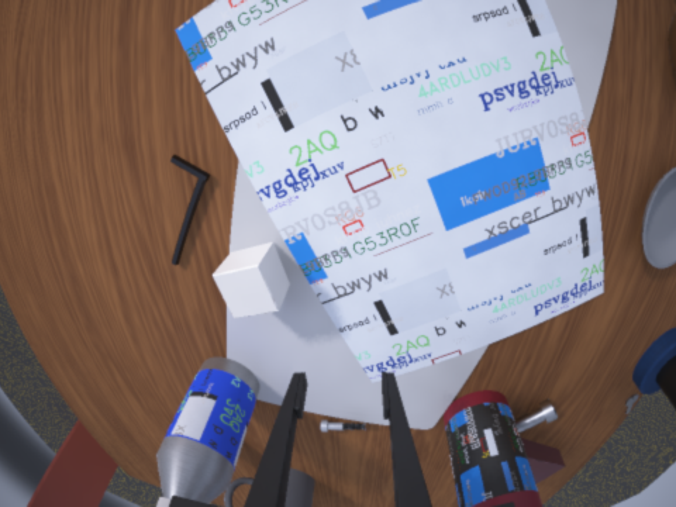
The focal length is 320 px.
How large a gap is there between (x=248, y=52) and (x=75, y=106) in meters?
0.154

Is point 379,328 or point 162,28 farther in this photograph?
point 379,328

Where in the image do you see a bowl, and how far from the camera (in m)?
[673, 216], 0.160 m

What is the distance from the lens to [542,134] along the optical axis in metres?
0.157

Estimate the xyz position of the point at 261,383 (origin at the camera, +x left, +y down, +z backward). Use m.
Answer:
(0.070, 0.116, -0.268)

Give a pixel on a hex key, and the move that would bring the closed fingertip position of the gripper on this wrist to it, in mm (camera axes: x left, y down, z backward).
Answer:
(192, 204), offset (98, -88, -56)

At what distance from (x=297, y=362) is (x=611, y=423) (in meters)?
0.436

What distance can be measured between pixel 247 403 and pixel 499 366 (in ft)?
0.704

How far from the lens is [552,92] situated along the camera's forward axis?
0.145m

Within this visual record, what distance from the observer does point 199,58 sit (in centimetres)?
15.7

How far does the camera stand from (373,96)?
0.528 ft

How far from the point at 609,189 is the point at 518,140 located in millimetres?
86

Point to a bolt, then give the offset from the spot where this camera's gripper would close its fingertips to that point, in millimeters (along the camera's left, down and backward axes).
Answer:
[340,426], offset (2, 106, -135)

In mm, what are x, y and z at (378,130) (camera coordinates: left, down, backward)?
(-22, -68, -169)

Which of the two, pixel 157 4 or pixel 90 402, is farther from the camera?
pixel 90 402

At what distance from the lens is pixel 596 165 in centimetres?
16.1

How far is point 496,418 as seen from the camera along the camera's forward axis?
0.225 meters

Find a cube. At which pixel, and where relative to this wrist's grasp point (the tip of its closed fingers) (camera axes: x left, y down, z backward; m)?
(252, 280), offset (0.051, -0.041, -0.042)

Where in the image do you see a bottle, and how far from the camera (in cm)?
(207,433), 19.1 cm

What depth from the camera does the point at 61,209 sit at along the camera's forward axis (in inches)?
8.40

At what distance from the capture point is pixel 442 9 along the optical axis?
13.4 centimetres

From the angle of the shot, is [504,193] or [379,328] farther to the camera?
[379,328]
